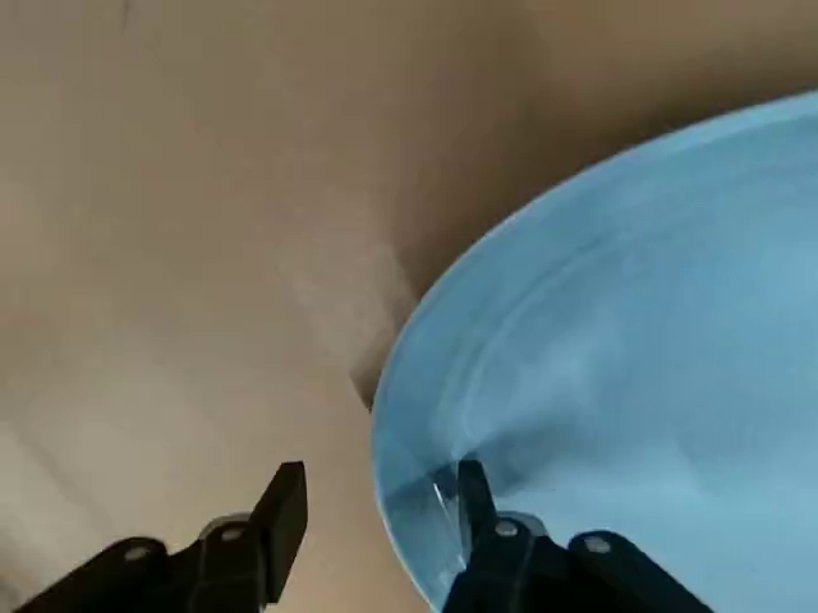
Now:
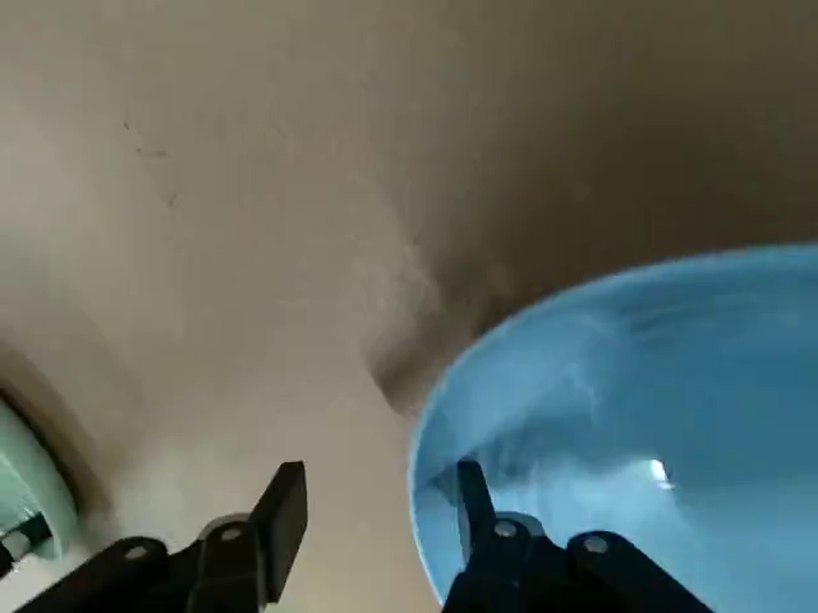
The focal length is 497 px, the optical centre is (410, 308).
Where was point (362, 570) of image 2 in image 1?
[176, 513]
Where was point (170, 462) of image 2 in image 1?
[9, 427]
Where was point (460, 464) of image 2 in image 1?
on the gripper
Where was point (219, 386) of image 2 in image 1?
[38, 349]
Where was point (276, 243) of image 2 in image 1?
[60, 220]
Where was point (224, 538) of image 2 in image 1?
on the gripper
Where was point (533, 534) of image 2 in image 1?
on the gripper
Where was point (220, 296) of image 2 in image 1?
[25, 267]
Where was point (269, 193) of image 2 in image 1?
[47, 178]
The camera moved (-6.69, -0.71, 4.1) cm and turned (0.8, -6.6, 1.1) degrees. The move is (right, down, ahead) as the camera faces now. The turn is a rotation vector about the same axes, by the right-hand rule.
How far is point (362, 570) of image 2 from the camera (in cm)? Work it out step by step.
Same point in image 1: (176, 513)
Lens distortion: small
Without the rotation = (176, 513) rotated by (-0.8, 6.6, -1.1) degrees = (245, 515)
Parallax in x = 245 - 362 = -117 px
Pixels from centre = 245 - 410 = -165 px
Depth = (focal length * move right - pixels from centre * move ahead) / parallax = (497 * (-6.69) - (-165) * 4.1) / (-117) = (-3324.93 - (-676.5)) / (-117) = -2648.43 / (-117) = 22.6 cm
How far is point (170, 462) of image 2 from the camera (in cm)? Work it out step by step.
Same point in image 1: (9, 427)
Lens distortion: small
Without the rotation = (9, 427) rotated by (-0.8, 6.6, -1.1) degrees = (97, 431)
Parallax in x = 97 - 170 = -73 px
Pixels from centre = 97 - 410 = -313 px
Depth = (focal length * move right - pixels from centre * move ahead) / parallax = (497 * (-6.69) - (-313) * 4.1) / (-73) = (-3324.93 - (-1283.3)) / (-73) = -2041.63 / (-73) = 28.0 cm
